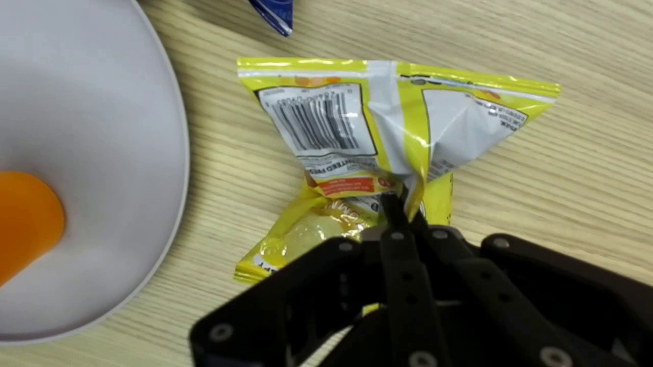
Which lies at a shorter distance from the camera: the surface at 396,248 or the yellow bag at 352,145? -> I'd say the surface at 396,248.
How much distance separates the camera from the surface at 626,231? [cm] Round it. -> That's 23 centimetres.
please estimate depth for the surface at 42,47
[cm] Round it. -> Estimated at 22 centimetres.
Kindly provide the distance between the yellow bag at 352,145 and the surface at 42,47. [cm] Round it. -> Estimated: 20 centimetres.
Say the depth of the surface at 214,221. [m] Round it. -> It's roughly 0.24 metres from the lens.
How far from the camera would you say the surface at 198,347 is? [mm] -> It's roughly 81 millimetres from the lens.
